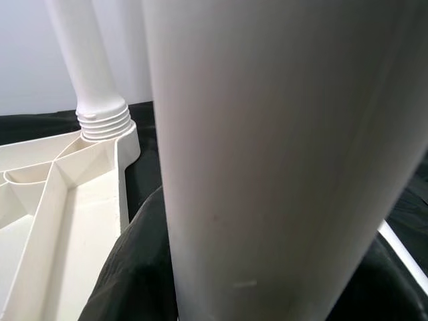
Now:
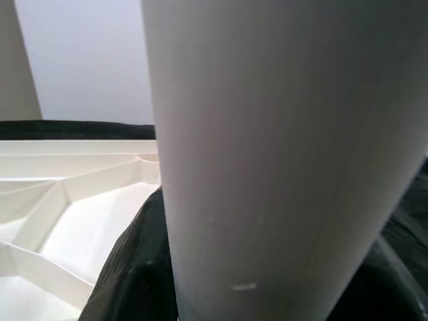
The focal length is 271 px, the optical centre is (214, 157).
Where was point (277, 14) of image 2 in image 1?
out of view
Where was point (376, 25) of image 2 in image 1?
out of view
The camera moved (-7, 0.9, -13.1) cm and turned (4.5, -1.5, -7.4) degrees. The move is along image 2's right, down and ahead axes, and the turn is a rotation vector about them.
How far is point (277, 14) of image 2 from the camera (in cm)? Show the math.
Same point in image 1: out of view, so can't triangulate
Depth ≈ 3.8 cm
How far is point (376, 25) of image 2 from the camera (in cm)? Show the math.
Same point in image 1: out of view, so can't triangulate
Depth ≈ 3.7 cm
